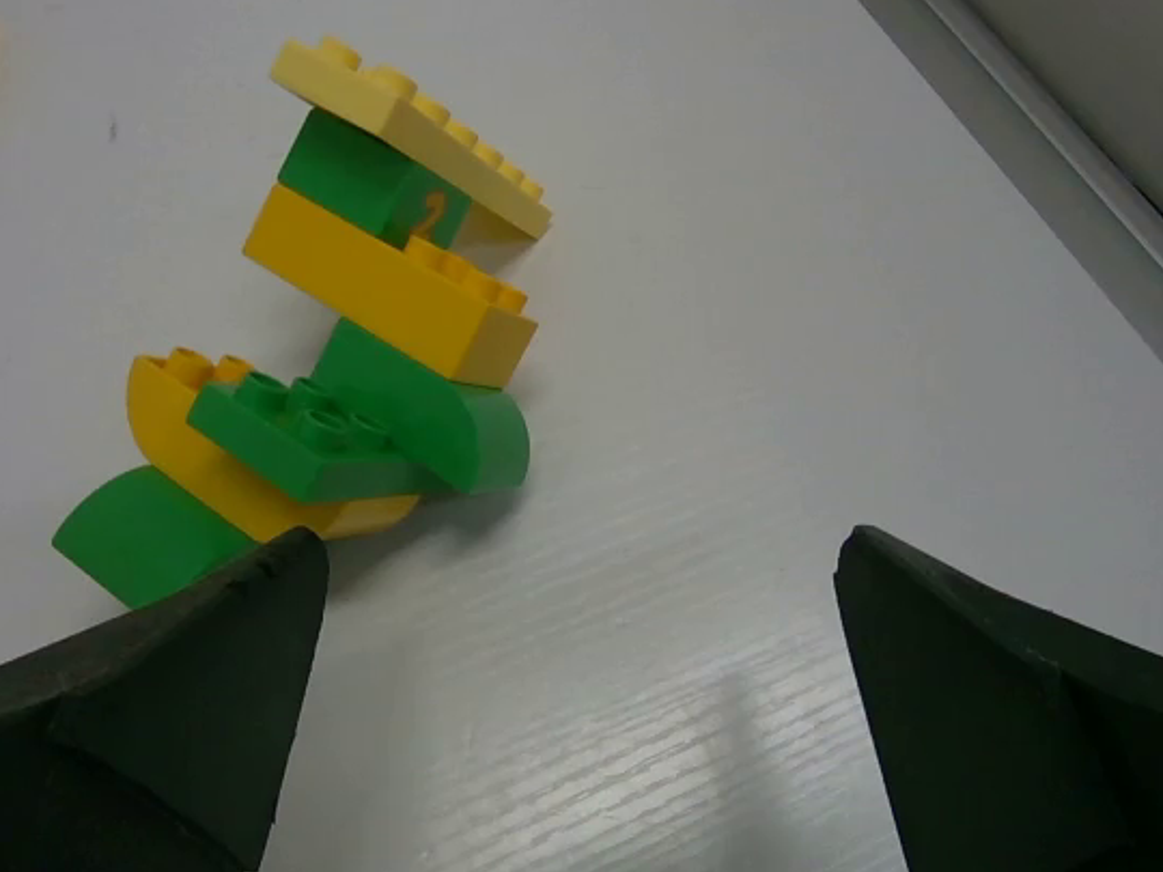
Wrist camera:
Suppose the image is cut in two down the middle and only the left piece is saved. Is the pale yellow block at pixel (377, 100) in the saved piece? Return JSON.
=> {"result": "yes"}
To set a sponge in the opposite half of the image from the pale yellow block at pixel (377, 100), should the robot put it in the right or left half? Return JSON.
=> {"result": "right"}
